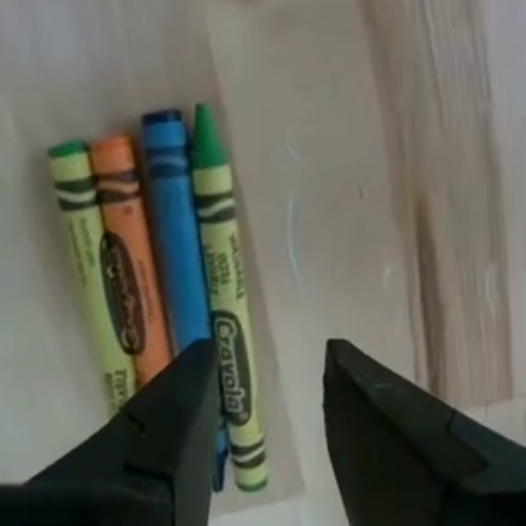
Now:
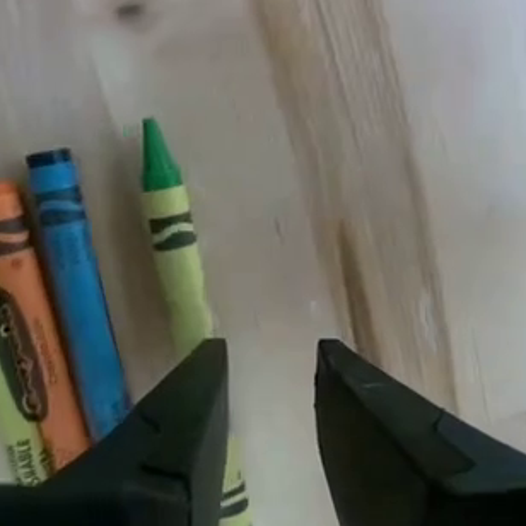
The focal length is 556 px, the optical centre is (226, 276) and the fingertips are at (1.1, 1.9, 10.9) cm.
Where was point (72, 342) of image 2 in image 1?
[168, 286]
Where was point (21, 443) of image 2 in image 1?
[118, 372]
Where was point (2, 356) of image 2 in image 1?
[108, 294]
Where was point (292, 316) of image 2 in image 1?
[367, 276]
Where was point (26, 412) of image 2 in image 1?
[125, 346]
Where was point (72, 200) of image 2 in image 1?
[180, 156]
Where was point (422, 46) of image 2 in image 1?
[513, 29]
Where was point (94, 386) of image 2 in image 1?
[185, 327]
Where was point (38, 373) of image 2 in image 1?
[139, 311]
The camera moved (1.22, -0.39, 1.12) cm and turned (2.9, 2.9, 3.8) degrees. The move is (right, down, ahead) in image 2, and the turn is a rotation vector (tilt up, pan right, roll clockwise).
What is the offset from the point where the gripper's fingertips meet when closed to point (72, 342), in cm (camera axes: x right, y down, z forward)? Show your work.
Match in image 1: (168, 286)
Lens distortion: small
With the camera's turn undone = (168, 286) rotated by (-2.9, -2.9, -3.8) degrees = (141, 319)
Disparity in x = 141 - 72 = 69 px
Pixels from centre = 141 - 226 = -85 px
Depth = (focal length × move right - pixels from centre × move ahead) / disparity = (556 × 1.22 - (-85) × 1.12) / 69 = (678.32 - (-95.2)) / 69 = 773.52 / 69 = 11.2 cm
Right of the camera = (x - centre x) × depth / focal length = (72 - 226) × 11.2 / 556 = -3.1 cm
Down from the camera = (y - centre y) × depth / focal length = (342 - 276) × 11.2 / 556 = 1.3 cm
Offset = (right, down, depth) - fingertips = (-3.1, 1.3, 11.2) - (1.1, 1.9, 10.9) = (-4.2, -0.6, 0.3) cm
Between the fingers? maybe
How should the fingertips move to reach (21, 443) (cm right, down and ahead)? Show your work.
Match in image 1: (118, 372)
Lens distortion: small
With the camera's turn undone = (118, 372) rotated by (-2.9, -2.9, -3.8) degrees = (95, 411)
Disparity in x = 95 - 21 = 74 px
Pixels from centre = 95 - 226 = -131 px
Depth = (focal length × move right - pixels from centre × move ahead) / disparity = (556 × 1.22 - (-131) × 1.12) / 74 = (678.32 - (-146.72)) / 74 = 825.04 / 74 = 11.1 cm
Right of the camera = (x - centre x) × depth / focal length = (21 - 226) × 11.1 / 556 = -4.1 cm
Down from the camera = (y - centre y) × depth / focal length = (443 - 276) × 11.1 / 556 = 3.3 cm
Offset = (right, down, depth) - fingertips = (-4.1, 3.3, 11.1) - (1.1, 1.9, 10.9) = (-5.2, 1.4, 0.2) cm
Between the fingers? no
